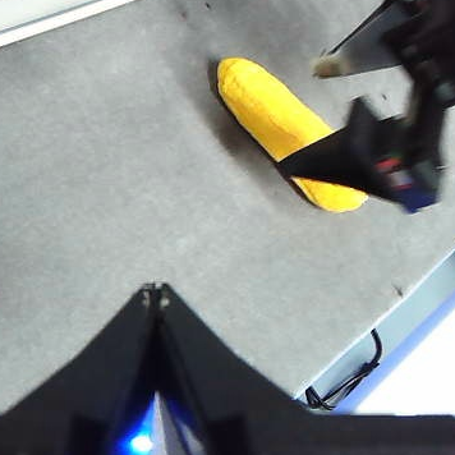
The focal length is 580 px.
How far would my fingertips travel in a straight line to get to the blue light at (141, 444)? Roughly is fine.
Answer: Roughly 1 in.
